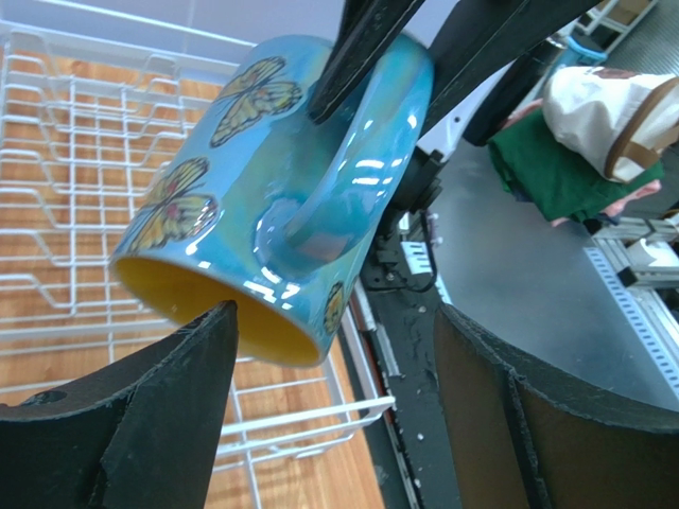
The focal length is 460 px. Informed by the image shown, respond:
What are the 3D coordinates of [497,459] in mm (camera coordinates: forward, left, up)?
(89, -31, -40)

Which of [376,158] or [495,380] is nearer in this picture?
[495,380]

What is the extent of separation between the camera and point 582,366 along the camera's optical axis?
0.61 metres

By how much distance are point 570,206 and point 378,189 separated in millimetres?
729

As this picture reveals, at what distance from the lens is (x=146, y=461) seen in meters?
0.08

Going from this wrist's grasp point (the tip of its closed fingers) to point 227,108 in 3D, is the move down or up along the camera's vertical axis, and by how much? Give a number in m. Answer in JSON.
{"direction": "up", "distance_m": 0.071}

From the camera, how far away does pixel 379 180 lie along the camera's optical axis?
0.11 m

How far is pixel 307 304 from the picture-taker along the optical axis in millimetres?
136

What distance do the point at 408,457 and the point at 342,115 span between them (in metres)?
0.38

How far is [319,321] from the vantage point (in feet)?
0.47

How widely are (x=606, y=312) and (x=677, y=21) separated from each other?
4.70 m

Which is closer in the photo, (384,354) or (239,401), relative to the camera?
(239,401)

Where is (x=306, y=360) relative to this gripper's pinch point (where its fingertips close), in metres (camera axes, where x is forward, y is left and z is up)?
(0.022, 0.011, -0.020)

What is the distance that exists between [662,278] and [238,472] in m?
0.79

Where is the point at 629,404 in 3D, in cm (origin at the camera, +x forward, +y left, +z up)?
(7.2, -4.6, -2.4)

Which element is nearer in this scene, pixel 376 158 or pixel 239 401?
pixel 376 158

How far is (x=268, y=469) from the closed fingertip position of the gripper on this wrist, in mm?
287

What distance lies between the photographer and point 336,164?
114 mm

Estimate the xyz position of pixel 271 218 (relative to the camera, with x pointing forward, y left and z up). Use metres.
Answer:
(0.131, 0.020, 0.010)

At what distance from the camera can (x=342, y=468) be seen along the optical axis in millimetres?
405

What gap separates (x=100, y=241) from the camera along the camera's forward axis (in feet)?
1.43

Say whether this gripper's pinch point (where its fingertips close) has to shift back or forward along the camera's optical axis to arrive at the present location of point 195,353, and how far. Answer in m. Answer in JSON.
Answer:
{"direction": "back", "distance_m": 0.046}

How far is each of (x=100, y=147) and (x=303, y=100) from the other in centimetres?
42.6

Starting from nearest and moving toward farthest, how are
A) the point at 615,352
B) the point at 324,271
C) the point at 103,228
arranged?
the point at 324,271
the point at 103,228
the point at 615,352

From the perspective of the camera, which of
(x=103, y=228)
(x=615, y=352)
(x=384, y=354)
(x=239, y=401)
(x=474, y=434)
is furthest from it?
(x=615, y=352)

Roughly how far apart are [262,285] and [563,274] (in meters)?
0.69

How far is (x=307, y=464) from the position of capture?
395 millimetres
